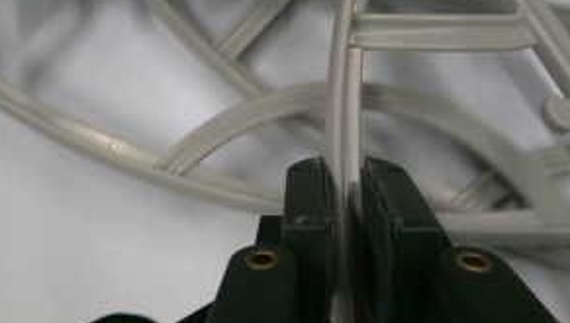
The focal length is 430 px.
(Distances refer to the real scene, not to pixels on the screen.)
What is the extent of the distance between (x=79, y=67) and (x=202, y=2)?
6.0cm

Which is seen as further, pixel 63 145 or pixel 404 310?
pixel 63 145

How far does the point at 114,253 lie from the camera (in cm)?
14.8

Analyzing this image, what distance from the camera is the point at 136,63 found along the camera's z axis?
181 millimetres

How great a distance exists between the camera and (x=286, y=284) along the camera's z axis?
62mm

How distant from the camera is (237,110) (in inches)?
5.98

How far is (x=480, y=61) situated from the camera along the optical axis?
166 mm

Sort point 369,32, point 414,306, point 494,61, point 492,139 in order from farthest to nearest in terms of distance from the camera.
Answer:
point 494,61 > point 492,139 > point 369,32 > point 414,306

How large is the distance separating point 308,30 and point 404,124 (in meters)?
0.059

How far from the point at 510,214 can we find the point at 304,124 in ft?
0.241

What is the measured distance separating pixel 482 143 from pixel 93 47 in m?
0.163

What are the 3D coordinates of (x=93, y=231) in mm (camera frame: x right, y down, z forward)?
(-67, 25, 152)

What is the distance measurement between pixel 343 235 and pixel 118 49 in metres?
0.141

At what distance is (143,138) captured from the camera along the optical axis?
0.541 feet

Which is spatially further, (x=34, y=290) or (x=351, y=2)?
(x=34, y=290)

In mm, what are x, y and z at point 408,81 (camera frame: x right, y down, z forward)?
(48, -31, 164)

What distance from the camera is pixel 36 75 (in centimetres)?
18.3

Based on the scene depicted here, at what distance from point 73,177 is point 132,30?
0.070 meters

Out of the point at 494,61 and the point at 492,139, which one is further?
the point at 494,61

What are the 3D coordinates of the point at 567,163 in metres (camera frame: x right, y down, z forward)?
(0.096, 0.001, 0.140)

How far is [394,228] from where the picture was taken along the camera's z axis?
0.070 m

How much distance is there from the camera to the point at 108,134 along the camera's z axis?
0.166 m

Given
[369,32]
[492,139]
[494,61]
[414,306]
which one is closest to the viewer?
[414,306]
